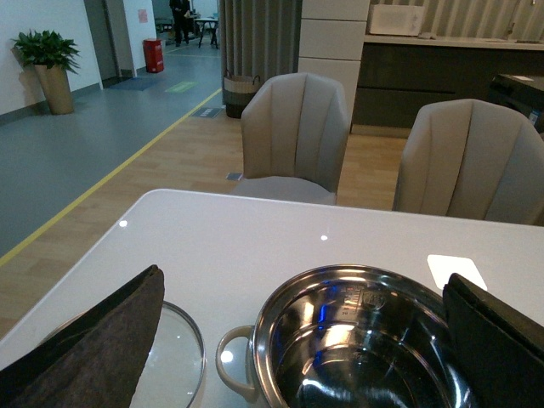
Need depth of the pot near 365,341 from the camera.
1: 10.7 in 2: 16.7 in

2

Which of the two, pixel 290,176 or pixel 480,303, is further from the camera?
1: pixel 290,176 2: pixel 480,303

1

Taking pixel 129,243 as the reference, how far behind it is pixel 320,143 in depth?
1: 66.3 in 2: 136.0 in 3: 32.3 in 4: 15.8 in

3

I need to know which of pixel 208,377 and pixel 480,166 is farther from the camera.
1: pixel 480,166 2: pixel 208,377

1

How far from the camera would you say pixel 408,301 is?
1: 9.0 in 2: 15.6 in 3: 5.2 in

2

Measure the pot near 365,341 to pixel 480,303, straight line.
1: 40.2 in 2: 24.4 in 3: 14.7 in

3

